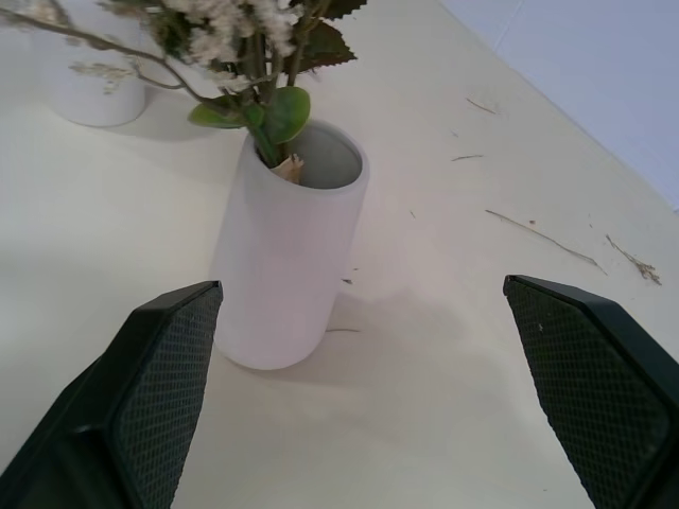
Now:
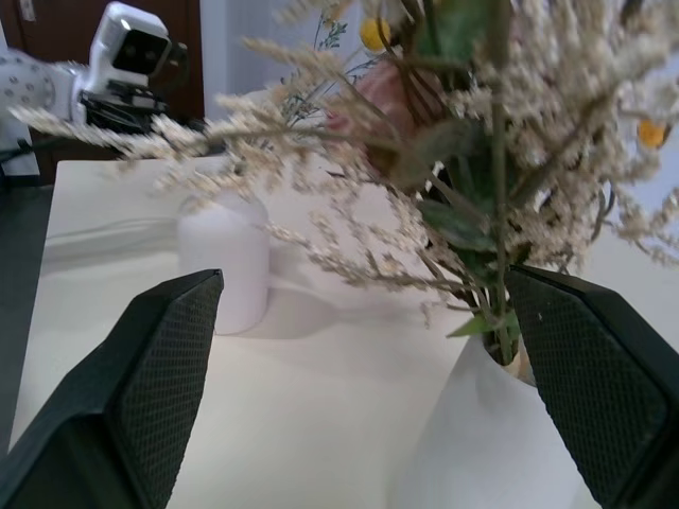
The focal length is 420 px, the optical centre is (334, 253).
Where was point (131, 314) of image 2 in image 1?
on the gripper
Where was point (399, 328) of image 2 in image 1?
hidden
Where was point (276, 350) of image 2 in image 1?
[138, 153]
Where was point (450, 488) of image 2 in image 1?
[236, 289]
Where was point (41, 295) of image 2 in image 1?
out of view
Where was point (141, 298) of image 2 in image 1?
on the gripper
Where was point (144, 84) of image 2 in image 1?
out of view
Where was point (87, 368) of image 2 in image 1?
on the gripper
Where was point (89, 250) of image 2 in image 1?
out of view
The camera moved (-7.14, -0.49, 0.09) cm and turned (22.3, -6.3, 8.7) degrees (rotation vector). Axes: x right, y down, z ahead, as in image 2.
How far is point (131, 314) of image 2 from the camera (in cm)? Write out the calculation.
Match in image 1: it moves with the camera, so can't triangulate
Estimated depth: about 7.1 cm
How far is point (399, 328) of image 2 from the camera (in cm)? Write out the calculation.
Match in image 1: hidden, so can't triangulate
Estimated depth: about 38.9 cm
